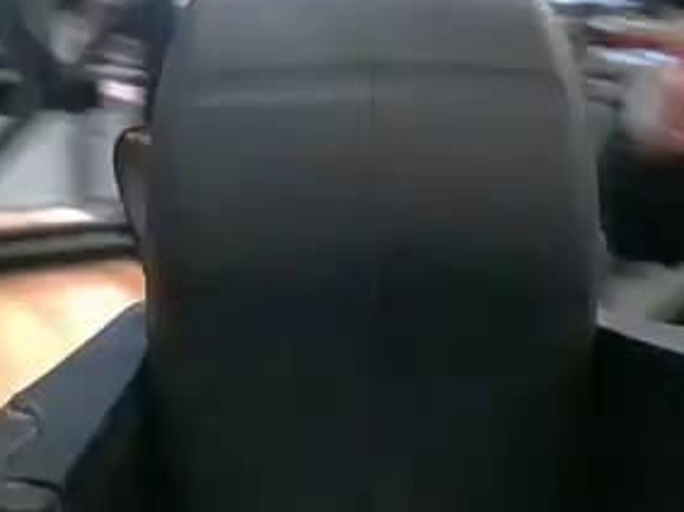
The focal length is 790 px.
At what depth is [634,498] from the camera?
3.18 inches

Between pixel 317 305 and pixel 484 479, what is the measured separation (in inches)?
0.99

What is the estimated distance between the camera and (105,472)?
0.217 ft

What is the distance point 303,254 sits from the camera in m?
0.079

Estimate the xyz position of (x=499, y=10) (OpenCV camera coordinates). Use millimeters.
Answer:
(17, -27, 86)

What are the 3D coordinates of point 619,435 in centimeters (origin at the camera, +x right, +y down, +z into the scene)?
(2.8, 1.8, 8.2)

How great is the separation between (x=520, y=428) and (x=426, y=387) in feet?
0.035

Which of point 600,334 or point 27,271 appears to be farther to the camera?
point 27,271

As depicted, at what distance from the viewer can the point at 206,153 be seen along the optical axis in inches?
3.12

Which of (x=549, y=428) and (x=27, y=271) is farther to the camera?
(x=27, y=271)

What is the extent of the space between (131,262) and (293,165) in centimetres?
66.3

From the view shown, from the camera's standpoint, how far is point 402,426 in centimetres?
8.2

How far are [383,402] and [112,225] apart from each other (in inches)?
26.55

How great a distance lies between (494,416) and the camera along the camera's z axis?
82mm

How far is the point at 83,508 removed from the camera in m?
0.061

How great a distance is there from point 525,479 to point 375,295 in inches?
0.98

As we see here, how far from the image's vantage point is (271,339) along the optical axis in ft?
0.263

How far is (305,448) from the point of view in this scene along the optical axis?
0.082 m

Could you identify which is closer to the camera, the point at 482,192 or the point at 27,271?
the point at 482,192

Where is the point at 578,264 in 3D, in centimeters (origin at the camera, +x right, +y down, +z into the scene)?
(2.4, 0.1, 8.2)
